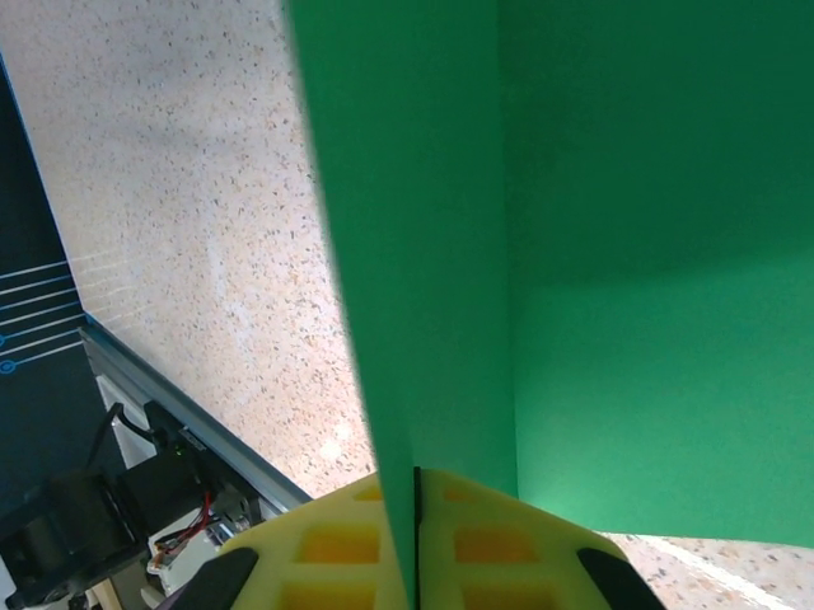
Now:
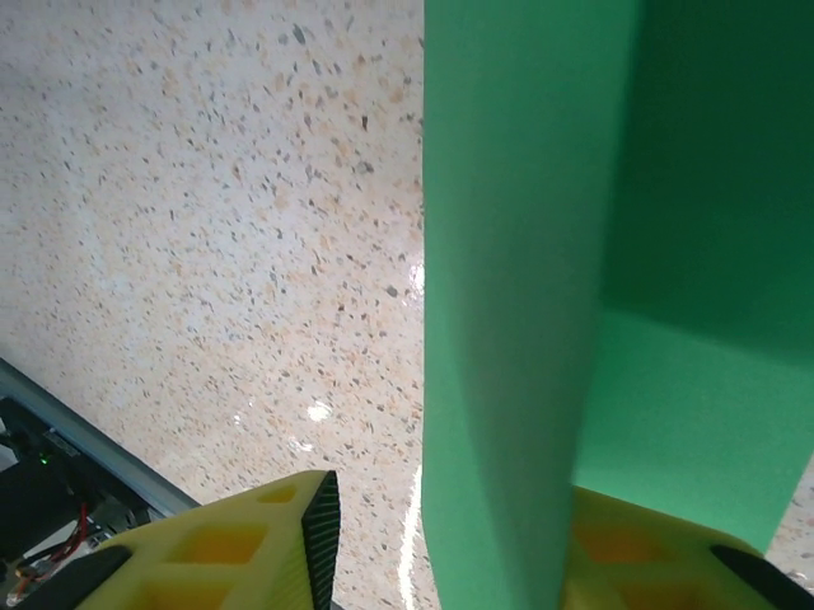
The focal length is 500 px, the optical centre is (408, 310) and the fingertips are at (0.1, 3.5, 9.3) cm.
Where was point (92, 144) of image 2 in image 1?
[235, 183]
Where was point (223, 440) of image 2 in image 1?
[324, 427]
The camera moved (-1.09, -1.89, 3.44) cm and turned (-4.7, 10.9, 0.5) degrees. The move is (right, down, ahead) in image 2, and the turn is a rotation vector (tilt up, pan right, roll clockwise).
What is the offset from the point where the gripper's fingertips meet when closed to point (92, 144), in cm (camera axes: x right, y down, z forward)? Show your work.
Same point in image 1: (235, 183)
Lens distortion: small, but the shift is too small to rely on once the turn is undone
Estimated depth ≈ 20.7 cm
Right of the camera ≈ -13.3 cm
Down from the camera ≈ -7.0 cm
From the fingertips = (right, down, depth) − fingertips = (-13.3, -7.0, 20.7) − (0.1, 3.5, 9.3) = (-13.4, -10.5, 11.4) cm
Would closing now pinch that exact spot? no
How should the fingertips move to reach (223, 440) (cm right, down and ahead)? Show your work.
Same point in image 1: (324, 427)
Lens distortion: small
Corrected for the turn = (324, 427) rotated by (4.7, -10.9, -0.5) degrees = (225, 390)
Shift in y = 390 − 440 = -50 px
Pixels from centre = 390 − 310 = 80 px
Depth = (focal length × move down − pixels from centre × move ahead) ÷ shift = (500 × (-1.89) − 80 × 3.44) ÷ (-50) = (-945 − 275.2) ÷ (-50) = -1220.2 ÷ (-50) = 24.4 cm
Right of the camera = (x − centre x) × depth ÷ focal length = (223 − 408) × 24.4 ÷ 500 = -9.0 cm
Down from the camera = (y − centre y) × depth ÷ focal length = (440 − 310) × 24.4 ÷ 500 = 6.3 cm
From the fingertips = (right, down, depth) − fingertips = (-9.0, 6.3, 24.4) − (0.1, 3.5, 9.3) = (-9.1, 2.8, 15.1) cm
Would closing now pinch that exact spot? no
